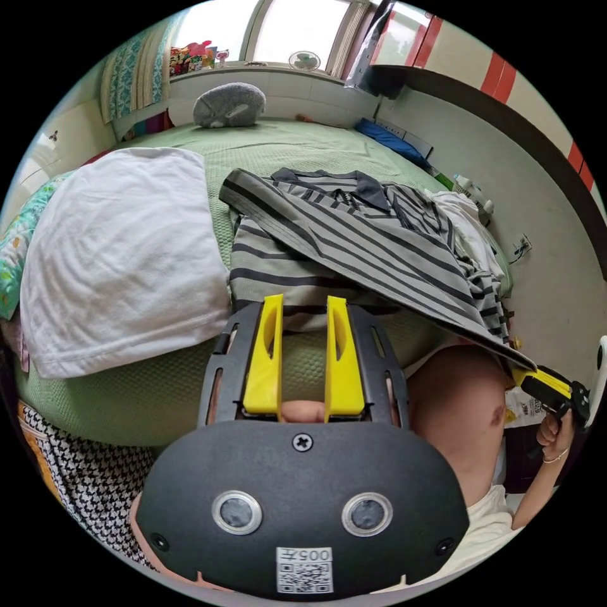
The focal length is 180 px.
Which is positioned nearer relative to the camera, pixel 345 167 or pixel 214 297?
pixel 214 297

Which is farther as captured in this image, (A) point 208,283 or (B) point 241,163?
(B) point 241,163

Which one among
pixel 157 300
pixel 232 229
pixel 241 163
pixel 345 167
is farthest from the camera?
pixel 345 167

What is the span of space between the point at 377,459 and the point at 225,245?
12.42 inches

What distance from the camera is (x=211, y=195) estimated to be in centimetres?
31.2

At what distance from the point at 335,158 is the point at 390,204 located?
32.2 centimetres

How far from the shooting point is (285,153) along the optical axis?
1.571ft

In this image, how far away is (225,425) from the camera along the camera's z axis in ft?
0.162

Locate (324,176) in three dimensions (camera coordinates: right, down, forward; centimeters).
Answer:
(5.3, -36.0, 41.3)

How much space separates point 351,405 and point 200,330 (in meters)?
0.162

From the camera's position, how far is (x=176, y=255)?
159 millimetres

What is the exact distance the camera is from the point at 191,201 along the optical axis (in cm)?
21.2

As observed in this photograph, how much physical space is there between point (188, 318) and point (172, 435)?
0.200 meters

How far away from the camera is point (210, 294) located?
0.567 ft

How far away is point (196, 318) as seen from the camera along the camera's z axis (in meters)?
0.161

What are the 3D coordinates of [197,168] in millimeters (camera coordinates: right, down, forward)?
(-225, -288, 260)

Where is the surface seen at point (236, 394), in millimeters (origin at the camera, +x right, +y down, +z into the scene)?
(-29, 36, 65)

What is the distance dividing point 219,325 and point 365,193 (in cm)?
47.2

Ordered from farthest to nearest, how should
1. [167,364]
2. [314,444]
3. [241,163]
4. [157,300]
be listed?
[241,163] > [167,364] > [157,300] > [314,444]

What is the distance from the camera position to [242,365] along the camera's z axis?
0.247ft

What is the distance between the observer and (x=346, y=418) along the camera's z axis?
63mm

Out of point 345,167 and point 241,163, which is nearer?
point 241,163

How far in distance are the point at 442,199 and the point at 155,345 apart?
87.3 cm
